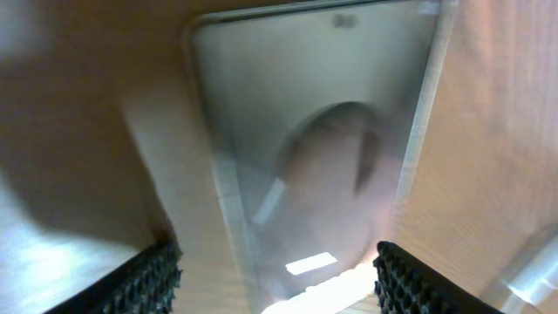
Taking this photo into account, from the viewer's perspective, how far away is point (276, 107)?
0.089 meters

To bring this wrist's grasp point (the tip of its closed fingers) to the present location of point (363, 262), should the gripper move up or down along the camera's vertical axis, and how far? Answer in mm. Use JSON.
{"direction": "down", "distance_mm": 30}

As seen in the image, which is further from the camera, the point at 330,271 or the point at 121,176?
the point at 330,271

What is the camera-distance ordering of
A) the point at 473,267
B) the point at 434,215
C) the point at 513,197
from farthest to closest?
the point at 473,267 → the point at 513,197 → the point at 434,215

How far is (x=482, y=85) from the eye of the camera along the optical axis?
13.9cm

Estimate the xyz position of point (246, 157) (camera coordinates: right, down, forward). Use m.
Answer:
(-0.012, 0.000, 0.093)

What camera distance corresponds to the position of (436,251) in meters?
0.230

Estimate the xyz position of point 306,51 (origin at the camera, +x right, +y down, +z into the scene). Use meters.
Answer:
(0.007, -0.032, 0.084)

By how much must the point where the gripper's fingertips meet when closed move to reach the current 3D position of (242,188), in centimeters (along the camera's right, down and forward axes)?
(-1.3, -2.3, 0.4)

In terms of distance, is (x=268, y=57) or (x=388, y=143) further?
(x=388, y=143)

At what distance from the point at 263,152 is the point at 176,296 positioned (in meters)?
0.069

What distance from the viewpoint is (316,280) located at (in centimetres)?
15.7

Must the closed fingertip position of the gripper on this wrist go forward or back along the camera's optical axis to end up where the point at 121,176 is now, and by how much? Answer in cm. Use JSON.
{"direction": "back", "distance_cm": 1.9}

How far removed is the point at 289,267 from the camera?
0.138 metres

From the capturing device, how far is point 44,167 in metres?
0.066

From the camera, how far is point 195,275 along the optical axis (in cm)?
11.0

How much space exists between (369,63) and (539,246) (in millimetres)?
547

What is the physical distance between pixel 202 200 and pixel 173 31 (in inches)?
2.04

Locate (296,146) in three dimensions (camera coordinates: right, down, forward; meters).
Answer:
(0.005, -0.004, 0.101)

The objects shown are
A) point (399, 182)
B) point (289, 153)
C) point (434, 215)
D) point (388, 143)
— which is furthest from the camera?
point (434, 215)

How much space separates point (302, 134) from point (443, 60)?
0.070 metres

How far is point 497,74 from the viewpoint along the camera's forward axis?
0.141 m

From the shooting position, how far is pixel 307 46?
0.084 meters

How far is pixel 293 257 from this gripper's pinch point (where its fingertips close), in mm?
43

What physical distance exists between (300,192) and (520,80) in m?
0.143

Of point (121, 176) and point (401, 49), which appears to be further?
point (401, 49)

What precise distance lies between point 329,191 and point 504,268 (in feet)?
1.427
